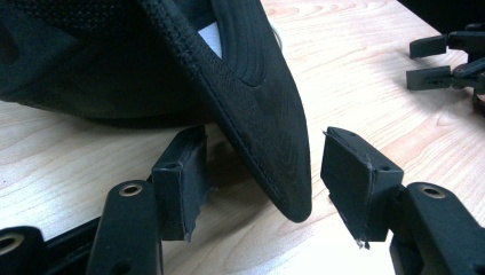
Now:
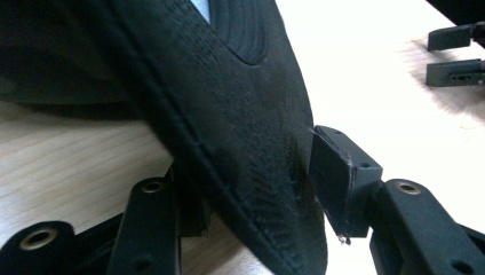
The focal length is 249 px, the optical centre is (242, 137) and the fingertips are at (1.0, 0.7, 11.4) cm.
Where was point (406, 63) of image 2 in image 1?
[389, 71]
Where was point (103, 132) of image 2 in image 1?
[148, 137]
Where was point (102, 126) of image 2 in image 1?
[146, 132]
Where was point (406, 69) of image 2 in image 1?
[389, 76]
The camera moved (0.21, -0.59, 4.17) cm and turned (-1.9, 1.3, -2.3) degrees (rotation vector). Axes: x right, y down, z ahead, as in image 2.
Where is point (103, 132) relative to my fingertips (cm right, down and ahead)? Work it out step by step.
Match in image 1: (148, 137)
Lens distortion: small
Without the rotation = (148, 137) rotated by (1.9, -1.3, 2.3) degrees = (142, 125)
Disparity in x = 142 - 103 = 39 px
Pixels from centre = 142 - 242 = -100 px
Depth = (focal length * move right - pixels from centre * move ahead) / disparity = (249 * 0.21 - (-100) * 4.17) / 39 = (52.29 - (-417)) / 39 = 469.29 / 39 = 12.0 cm
Right of the camera = (x - centre x) * depth / focal length = (103 - 242) * 12.0 / 249 = -6.7 cm
Down from the camera = (y - centre y) * depth / focal length = (132 - 137) * 12.0 / 249 = -0.2 cm
Offset = (right, down, depth) - fingertips = (-6.7, -0.2, 12.0) - (1.0, 0.7, 11.4) = (-7.7, -0.9, 0.6) cm
Would closing now pinch that exact spot? no
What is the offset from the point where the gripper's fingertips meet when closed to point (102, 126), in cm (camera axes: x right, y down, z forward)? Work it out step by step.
Match in image 1: (146, 132)
Lens distortion: small
Without the rotation = (146, 132) rotated by (1.9, -1.3, 2.3) degrees = (140, 120)
Disparity in x = 140 - 102 = 38 px
Pixels from centre = 140 - 242 = -102 px
Depth = (focal length * move right - pixels from centre * move ahead) / disparity = (249 * 0.21 - (-102) * 4.17) / 38 = (52.29 - (-425.34)) / 38 = 477.63 / 38 = 12.6 cm
Right of the camera = (x - centre x) * depth / focal length = (102 - 242) * 12.6 / 249 = -7.1 cm
Down from the camera = (y - centre y) * depth / focal length = (126 - 137) * 12.6 / 249 = -0.6 cm
Offset = (right, down, depth) - fingertips = (-7.1, -0.6, 12.6) - (1.0, 0.7, 11.4) = (-8.1, -1.3, 1.2) cm
Would closing now pinch that exact spot? no
